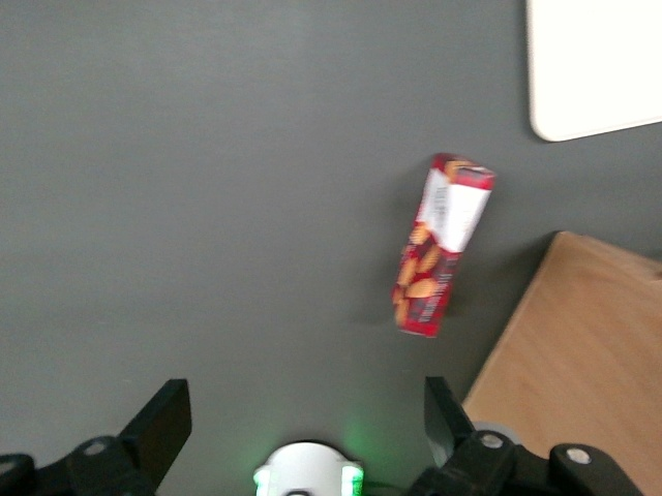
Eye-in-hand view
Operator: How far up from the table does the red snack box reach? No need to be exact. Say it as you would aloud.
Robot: eleven centimetres
